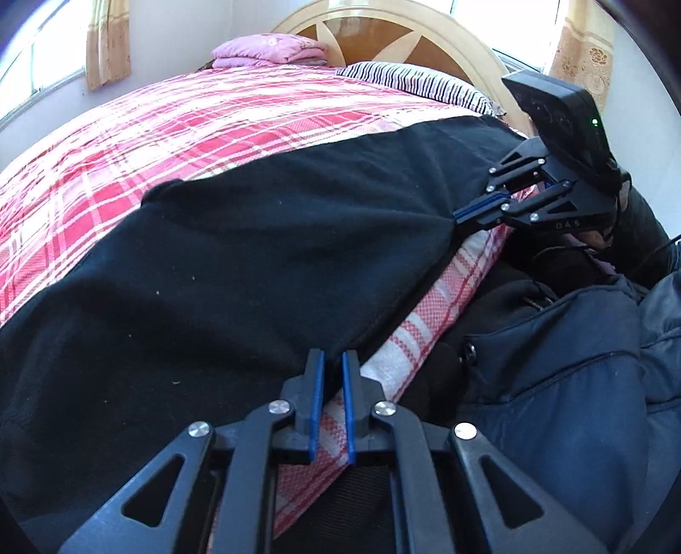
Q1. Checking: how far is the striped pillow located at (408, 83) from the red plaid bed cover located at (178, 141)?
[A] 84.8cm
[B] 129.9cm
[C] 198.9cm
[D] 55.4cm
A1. [A]

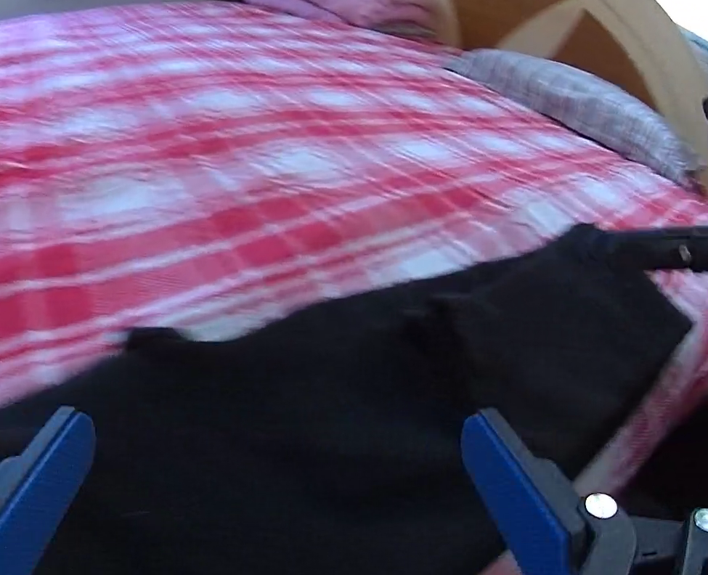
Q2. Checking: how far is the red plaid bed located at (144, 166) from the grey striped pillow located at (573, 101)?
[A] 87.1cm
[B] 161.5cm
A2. [A]

